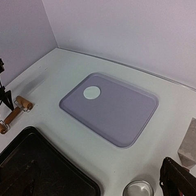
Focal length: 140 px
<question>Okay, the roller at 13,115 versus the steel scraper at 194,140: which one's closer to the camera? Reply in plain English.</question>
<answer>From the camera's viewpoint, the closer of the roller at 13,115 and the steel scraper at 194,140 is the steel scraper.</answer>
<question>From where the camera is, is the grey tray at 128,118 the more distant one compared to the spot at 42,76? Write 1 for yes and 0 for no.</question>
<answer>0</answer>
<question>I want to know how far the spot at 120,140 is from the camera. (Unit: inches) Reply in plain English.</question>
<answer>Looking through the camera, the spot at 120,140 is about 15.0 inches away.</answer>
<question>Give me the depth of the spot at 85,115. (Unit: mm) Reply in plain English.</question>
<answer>The camera is separated from the spot at 85,115 by 465 millimetres.</answer>
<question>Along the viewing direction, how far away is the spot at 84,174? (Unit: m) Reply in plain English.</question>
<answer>In camera coordinates, the spot at 84,174 has a depth of 0.315 metres.</answer>
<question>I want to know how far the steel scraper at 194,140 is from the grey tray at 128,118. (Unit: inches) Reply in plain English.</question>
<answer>A string stretched from the steel scraper at 194,140 to the grey tray at 128,118 would measure 8.6 inches.</answer>
